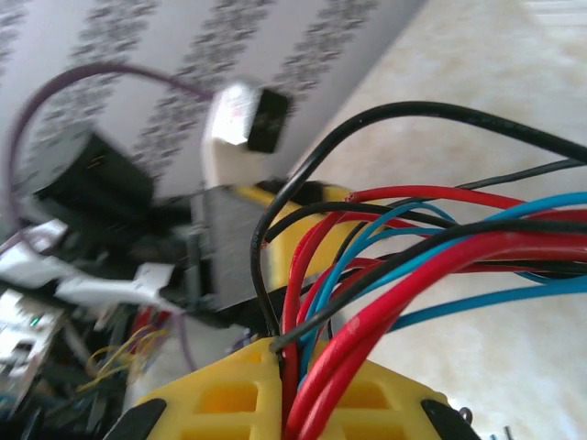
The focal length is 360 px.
Query: Range to the spot at pixel (x=64, y=236)? No need to be exact. Use a full sentence.
Result: The spot at pixel (x=64, y=236) lies at roughly 12 inches from the camera.
Query: Looking at this photo, what's the depth of the spot at pixel (x=53, y=392)? No need to be exact. Use a full sentence.
Result: The z-distance from the camera to the spot at pixel (x=53, y=392) is 118 inches.
Query: Do you think the spot at pixel (x=199, y=51) or the spot at pixel (x=209, y=240) is closer to the camera? Use a full sentence.
Result: Of the spot at pixel (x=199, y=51) and the spot at pixel (x=209, y=240), nearest the camera position is the spot at pixel (x=209, y=240).
